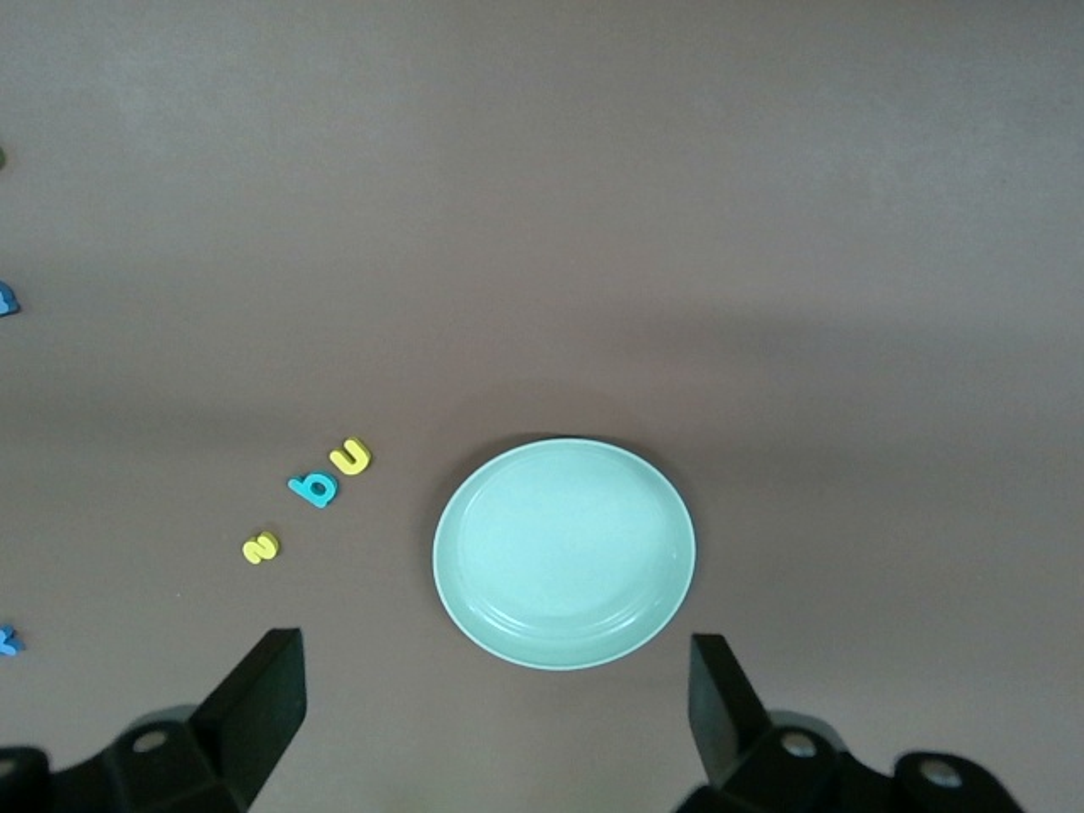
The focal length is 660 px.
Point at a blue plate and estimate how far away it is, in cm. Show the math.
Location: (566, 542)
Edges: (434, 554), (693, 554)
Span in the image = 693 − 434 = 259 px
Real span ≈ 19.8 cm
Distance from the camera = focal length × real span / span in the image = 660 × 19.8 / 259 = 50.5 cm
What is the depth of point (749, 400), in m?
0.487
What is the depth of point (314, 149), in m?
0.423
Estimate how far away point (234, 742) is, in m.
0.116
